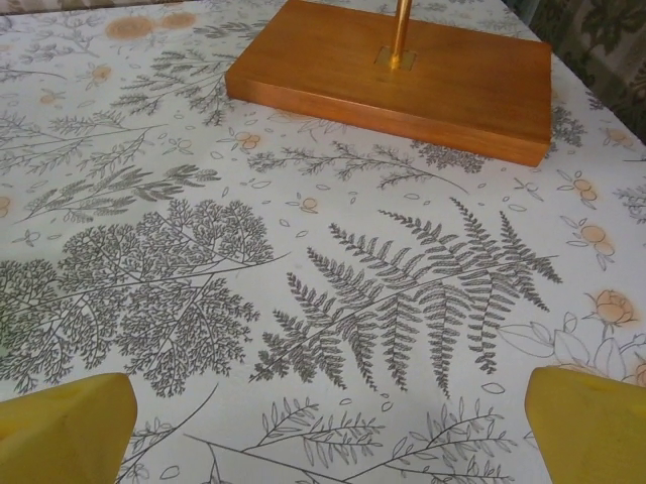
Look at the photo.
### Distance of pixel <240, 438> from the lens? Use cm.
about 15.4 cm

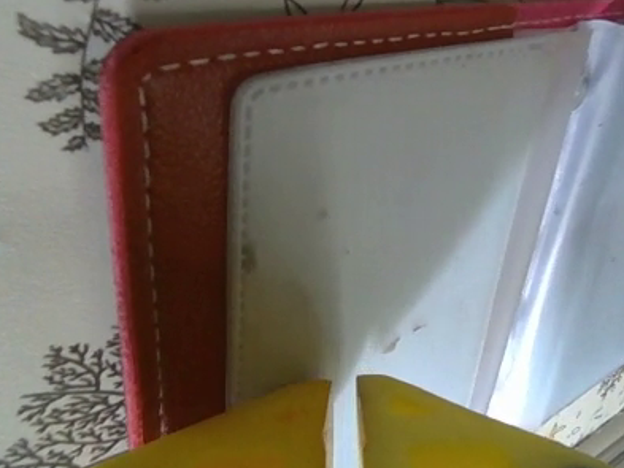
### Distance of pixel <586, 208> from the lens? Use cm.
about 11.6 cm

